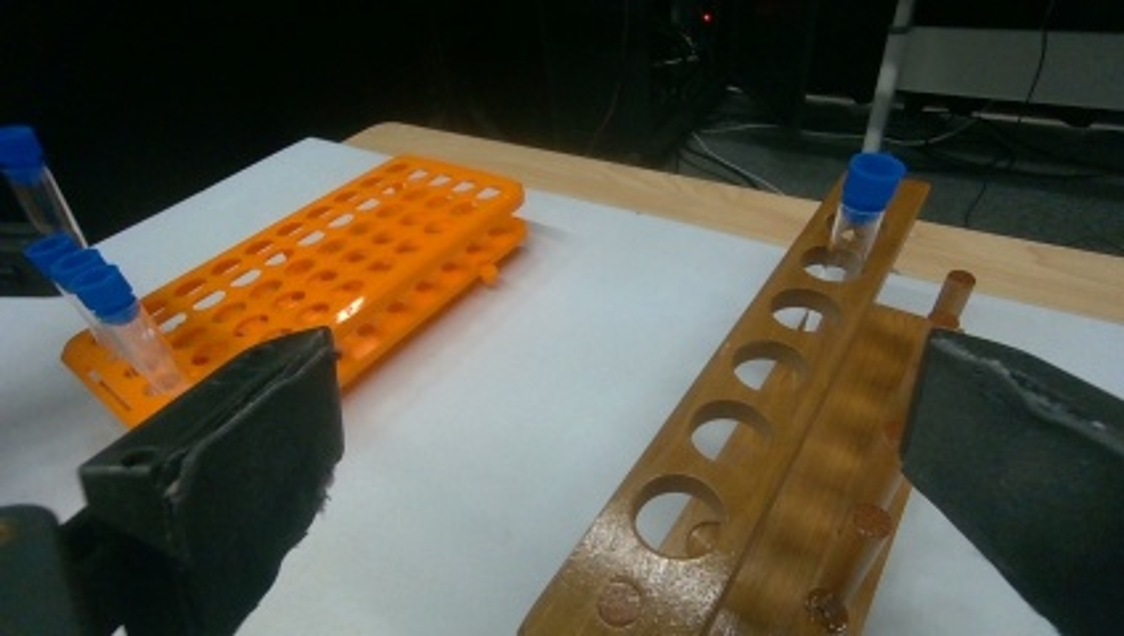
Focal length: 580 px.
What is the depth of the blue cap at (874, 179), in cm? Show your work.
True size ≈ 1.9 cm
Edge pixels: (874, 155), (874, 213)
Size in the image = 213 - 155 = 58 px
Depth = focal length × true size / size in the image = 580 × 1.9 / 58 = 19.0 cm
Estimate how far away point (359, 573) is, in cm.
23.3
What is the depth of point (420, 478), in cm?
26.5
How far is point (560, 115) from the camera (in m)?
1.60
